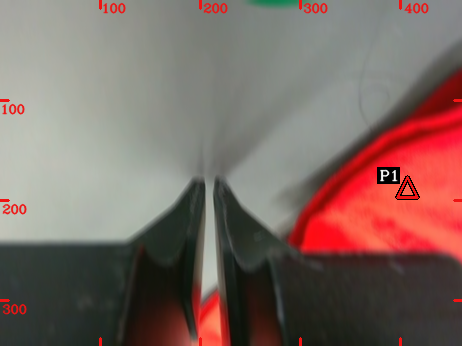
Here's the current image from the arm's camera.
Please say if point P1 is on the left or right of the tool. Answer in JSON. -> {"answer": "right"}
